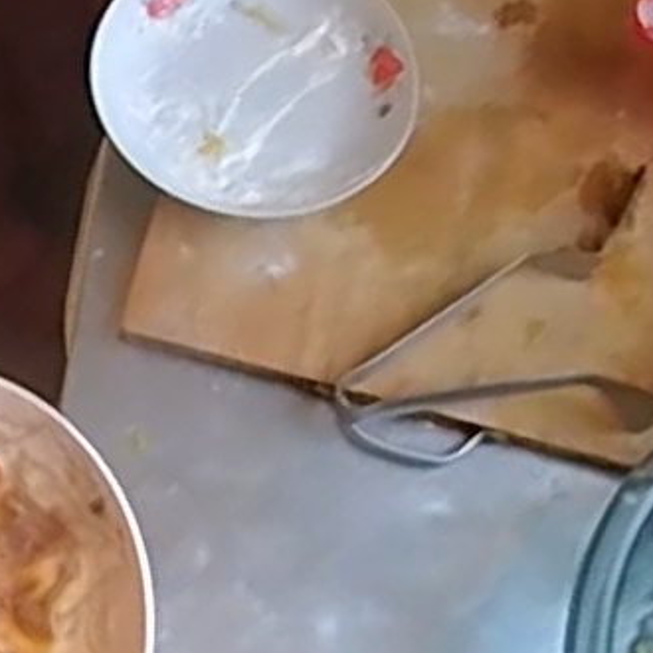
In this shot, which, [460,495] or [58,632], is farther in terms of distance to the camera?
[460,495]

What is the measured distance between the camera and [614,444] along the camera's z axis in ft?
2.383

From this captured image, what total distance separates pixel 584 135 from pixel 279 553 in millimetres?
317

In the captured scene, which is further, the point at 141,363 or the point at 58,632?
the point at 141,363

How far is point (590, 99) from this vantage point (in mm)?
815

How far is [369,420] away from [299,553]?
0.267ft

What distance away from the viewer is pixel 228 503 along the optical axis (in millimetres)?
698

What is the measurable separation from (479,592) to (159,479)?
180mm

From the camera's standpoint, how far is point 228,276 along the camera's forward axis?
0.729 meters

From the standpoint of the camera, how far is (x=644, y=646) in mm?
712

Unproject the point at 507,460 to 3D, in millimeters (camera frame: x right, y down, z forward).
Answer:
(98, 72, 729)

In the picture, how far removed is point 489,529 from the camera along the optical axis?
0.721 m

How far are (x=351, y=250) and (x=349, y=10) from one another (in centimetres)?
15.2

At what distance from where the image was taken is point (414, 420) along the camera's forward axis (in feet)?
2.386

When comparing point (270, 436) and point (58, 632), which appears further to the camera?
point (270, 436)

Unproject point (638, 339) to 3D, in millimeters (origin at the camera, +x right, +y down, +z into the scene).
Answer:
(175, 6, 756)

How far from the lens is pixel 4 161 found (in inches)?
70.88

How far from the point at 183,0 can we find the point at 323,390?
0.835 ft

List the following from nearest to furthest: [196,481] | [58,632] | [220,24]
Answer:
[58,632], [196,481], [220,24]

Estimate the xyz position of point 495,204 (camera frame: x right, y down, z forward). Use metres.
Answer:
(0.099, -0.072, 0.772)

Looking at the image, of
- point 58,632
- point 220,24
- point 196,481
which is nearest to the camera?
point 58,632

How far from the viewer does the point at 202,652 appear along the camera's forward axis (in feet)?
2.210

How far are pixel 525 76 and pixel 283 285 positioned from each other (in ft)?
0.700
